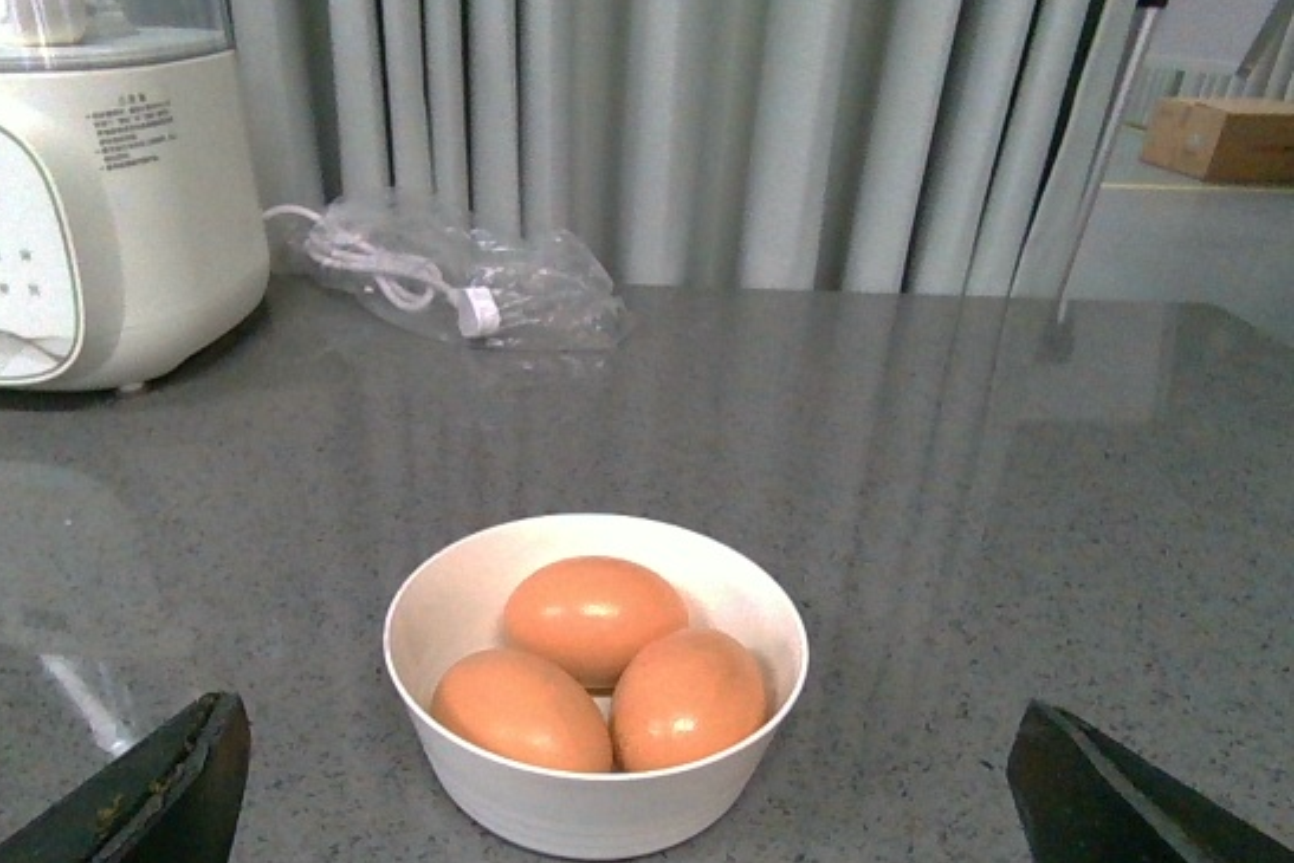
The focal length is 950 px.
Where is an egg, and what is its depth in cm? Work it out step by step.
Position in the image: (691, 696)
Edges: (610, 718), (760, 673)
Size in the image = √((760 − 610)² + (718 − 673)²) = 157 px
Actual size ≈ 4.3 cm
Depth = focal length × actual size ÷ size in the image = 950 × 4.3 ÷ 157 = 26.0 cm
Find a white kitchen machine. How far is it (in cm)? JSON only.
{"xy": [20, 197], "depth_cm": 42.7}
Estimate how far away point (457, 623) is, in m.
0.296
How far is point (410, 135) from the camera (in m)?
0.660
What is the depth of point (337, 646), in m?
0.330
